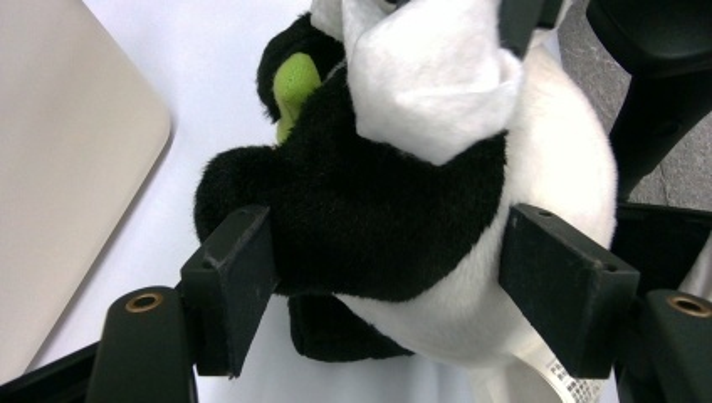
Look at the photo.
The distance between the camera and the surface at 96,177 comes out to 0.21 m.
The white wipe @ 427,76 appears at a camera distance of 0.07 m.
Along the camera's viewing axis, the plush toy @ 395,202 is 0.10 m out.
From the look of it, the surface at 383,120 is 0.07 m from the camera.
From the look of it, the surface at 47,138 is 0.18 m from the camera.
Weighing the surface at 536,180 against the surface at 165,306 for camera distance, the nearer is the surface at 165,306.
